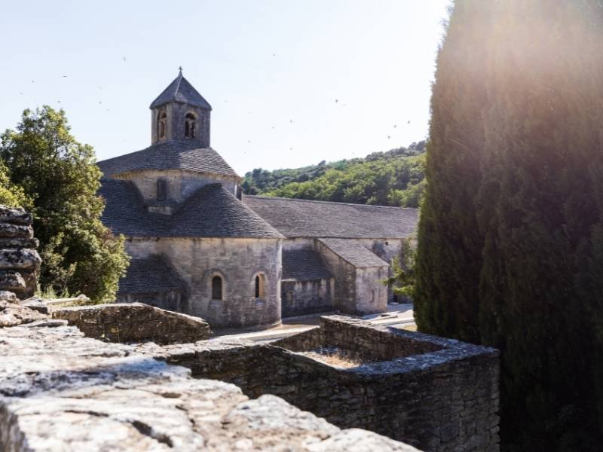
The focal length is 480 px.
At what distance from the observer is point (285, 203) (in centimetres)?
3397

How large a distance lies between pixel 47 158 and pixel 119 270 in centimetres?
432

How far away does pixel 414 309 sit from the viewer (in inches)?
463

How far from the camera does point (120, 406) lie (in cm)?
264

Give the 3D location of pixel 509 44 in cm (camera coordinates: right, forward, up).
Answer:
(407, 936, 354)

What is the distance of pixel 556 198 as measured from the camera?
328 inches

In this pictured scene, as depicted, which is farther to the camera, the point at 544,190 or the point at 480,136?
the point at 480,136

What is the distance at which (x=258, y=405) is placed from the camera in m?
2.88

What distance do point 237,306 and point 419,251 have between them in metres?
13.2

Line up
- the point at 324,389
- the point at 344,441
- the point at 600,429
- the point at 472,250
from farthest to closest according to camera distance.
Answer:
1. the point at 472,250
2. the point at 600,429
3. the point at 324,389
4. the point at 344,441

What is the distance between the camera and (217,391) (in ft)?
10.1

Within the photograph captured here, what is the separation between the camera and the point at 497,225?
9.11 m

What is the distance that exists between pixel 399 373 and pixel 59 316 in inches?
193

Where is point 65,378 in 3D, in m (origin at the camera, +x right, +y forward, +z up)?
(-1.53, 3.11, -0.99)

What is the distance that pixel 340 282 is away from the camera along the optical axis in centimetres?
2864

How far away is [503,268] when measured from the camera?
29.6ft

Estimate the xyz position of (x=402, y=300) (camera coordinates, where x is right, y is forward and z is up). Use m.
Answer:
(7.17, 34.19, -5.35)

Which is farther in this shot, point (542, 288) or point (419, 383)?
point (542, 288)

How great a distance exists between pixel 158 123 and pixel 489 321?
2451cm

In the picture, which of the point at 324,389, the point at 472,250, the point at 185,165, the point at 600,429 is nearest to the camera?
the point at 324,389

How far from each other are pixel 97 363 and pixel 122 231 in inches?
790

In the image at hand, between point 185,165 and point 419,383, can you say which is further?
point 185,165

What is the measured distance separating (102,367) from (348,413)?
2.97 meters
